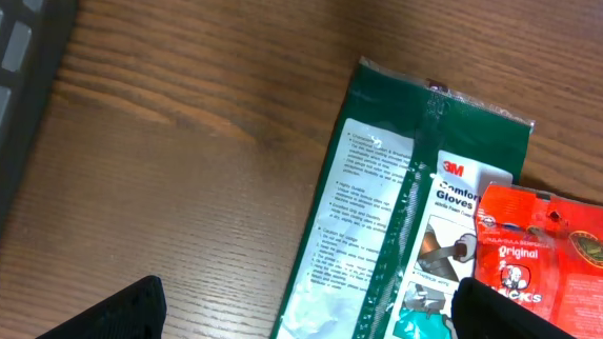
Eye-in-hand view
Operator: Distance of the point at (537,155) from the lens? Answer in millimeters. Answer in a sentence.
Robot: The distance from the camera to the point at (537,155) comes out to 258 millimeters.
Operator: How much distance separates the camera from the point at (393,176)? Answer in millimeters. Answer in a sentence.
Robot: The distance from the camera to the point at (393,176) comes out to 239 millimeters.
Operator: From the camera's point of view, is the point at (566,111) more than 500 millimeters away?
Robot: No.
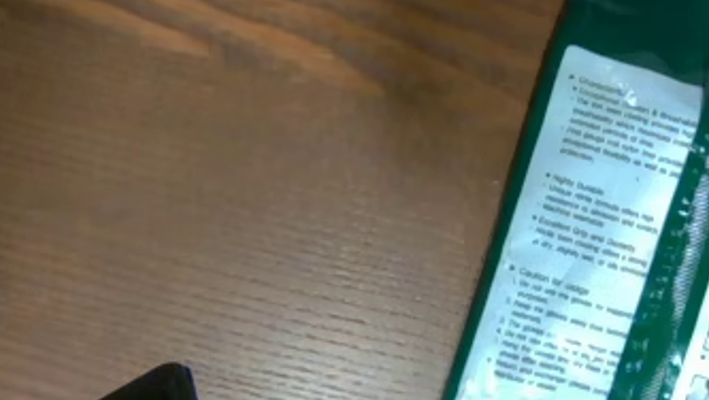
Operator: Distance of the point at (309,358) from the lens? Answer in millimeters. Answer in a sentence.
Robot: The distance from the camera to the point at (309,358) comes out to 253 millimeters.
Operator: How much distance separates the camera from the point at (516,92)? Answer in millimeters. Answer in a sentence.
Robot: The distance from the camera to the point at (516,92) comes out to 241 millimeters.
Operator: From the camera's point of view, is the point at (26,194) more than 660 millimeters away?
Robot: No.
